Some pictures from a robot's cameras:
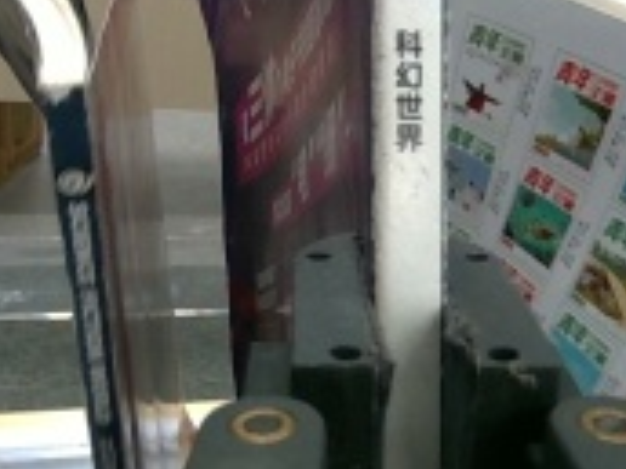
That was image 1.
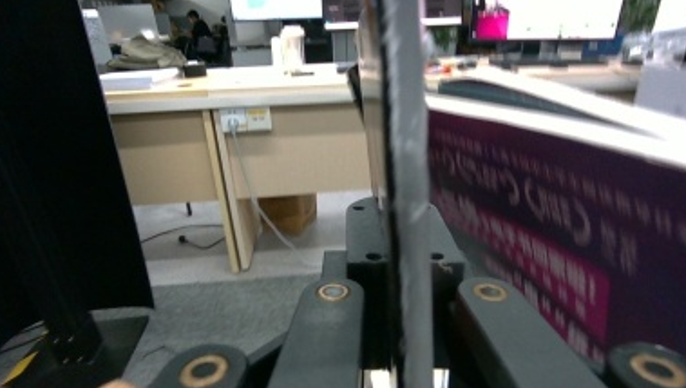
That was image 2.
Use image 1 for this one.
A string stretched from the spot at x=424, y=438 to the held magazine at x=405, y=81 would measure 39 millimetres.
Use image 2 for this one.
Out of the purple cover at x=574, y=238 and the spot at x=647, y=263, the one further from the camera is the purple cover at x=574, y=238.
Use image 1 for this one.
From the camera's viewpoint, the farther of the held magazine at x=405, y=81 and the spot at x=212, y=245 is the spot at x=212, y=245.
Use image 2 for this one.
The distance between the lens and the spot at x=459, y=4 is 1640 millimetres.
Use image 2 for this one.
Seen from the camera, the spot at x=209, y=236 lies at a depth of 1905 millimetres.
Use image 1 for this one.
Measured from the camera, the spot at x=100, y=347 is 136 millimetres away.
